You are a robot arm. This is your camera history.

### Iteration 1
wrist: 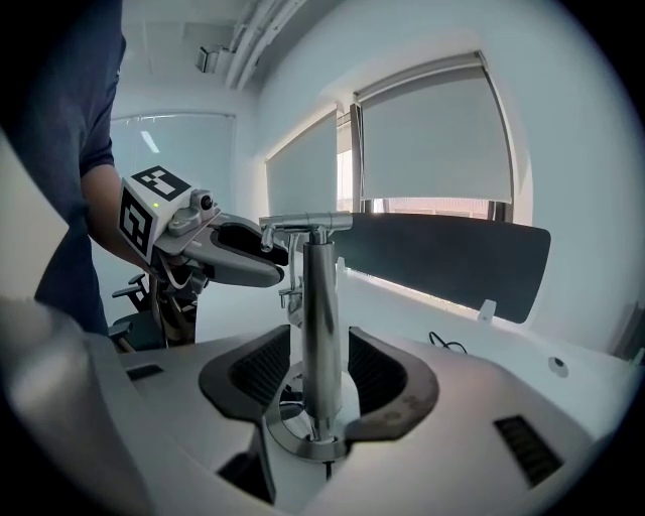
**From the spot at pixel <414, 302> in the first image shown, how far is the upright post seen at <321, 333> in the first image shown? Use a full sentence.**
The spot at pixel <414, 302> in the first image shown and the upright post seen at <321, 333> in the first image shown are 42.6 cm apart.

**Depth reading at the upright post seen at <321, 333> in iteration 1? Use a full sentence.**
Relative to the camera, the upright post seen at <321, 333> in iteration 1 sits at a depth of 10.0 cm.


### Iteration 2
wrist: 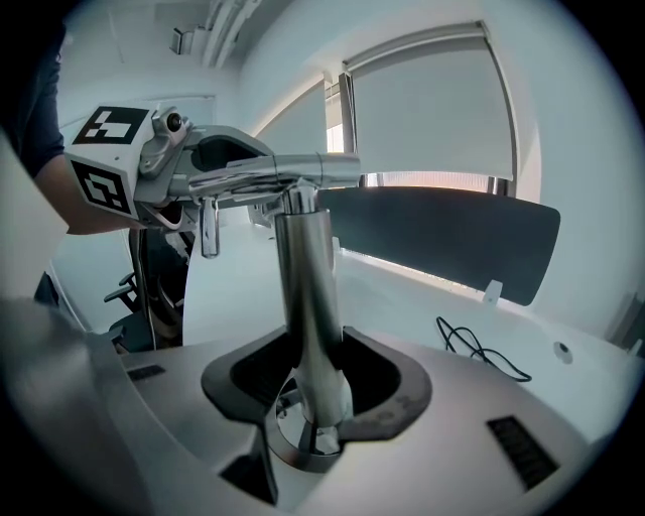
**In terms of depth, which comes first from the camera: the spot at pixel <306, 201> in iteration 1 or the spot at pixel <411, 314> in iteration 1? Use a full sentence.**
Comparing the spot at pixel <306, 201> in iteration 1 with the spot at pixel <411, 314> in iteration 1, the nearer to the camera is the spot at pixel <411, 314> in iteration 1.

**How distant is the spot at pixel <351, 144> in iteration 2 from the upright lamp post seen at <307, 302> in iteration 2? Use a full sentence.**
The upright lamp post seen at <307, 302> in iteration 2 and the spot at pixel <351, 144> in iteration 2 are 90.3 cm apart.

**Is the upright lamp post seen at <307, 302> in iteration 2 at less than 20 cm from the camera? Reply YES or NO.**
YES

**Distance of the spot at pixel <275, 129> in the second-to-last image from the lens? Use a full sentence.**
The spot at pixel <275, 129> in the second-to-last image lies at roughly 115.2 cm from the camera.

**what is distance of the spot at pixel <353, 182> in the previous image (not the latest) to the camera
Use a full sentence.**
Along the camera's viewing axis, the spot at pixel <353, 182> in the previous image (not the latest) is 85.6 cm out.

